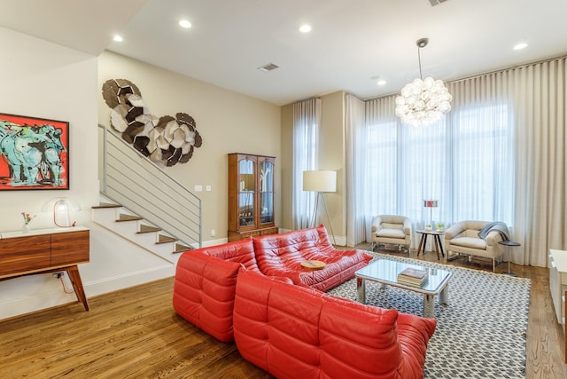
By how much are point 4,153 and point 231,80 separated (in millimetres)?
3639

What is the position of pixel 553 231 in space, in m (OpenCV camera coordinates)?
(4.28, 0.66, 4.34)

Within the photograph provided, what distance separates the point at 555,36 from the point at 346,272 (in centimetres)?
430

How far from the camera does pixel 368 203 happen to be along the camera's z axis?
6.30 m

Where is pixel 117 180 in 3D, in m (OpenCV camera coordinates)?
(-2.62, -0.14, 4.31)

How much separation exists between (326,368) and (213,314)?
44.2 inches

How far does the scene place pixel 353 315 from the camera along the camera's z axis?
1488 millimetres

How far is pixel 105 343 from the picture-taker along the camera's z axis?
2.34 metres

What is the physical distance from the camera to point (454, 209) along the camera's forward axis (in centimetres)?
526

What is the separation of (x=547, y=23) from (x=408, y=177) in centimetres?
306

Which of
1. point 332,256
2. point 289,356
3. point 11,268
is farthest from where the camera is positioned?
point 332,256

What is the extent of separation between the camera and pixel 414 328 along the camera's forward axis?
1.84 m

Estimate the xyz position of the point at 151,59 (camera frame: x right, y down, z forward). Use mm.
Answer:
(-2182, -2131, 4508)

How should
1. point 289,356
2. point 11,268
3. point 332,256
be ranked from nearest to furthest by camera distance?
1. point 289,356
2. point 11,268
3. point 332,256

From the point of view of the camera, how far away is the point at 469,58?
4.36 m

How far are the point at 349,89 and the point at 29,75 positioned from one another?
5.12 m

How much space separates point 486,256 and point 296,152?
14.0ft

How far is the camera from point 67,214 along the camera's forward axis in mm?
3139

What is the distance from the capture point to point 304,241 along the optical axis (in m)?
4.11

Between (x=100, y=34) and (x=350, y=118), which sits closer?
(x=100, y=34)

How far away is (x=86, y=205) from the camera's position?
10.9 feet

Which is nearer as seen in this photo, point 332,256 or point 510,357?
point 510,357

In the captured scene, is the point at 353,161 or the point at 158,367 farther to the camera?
the point at 353,161
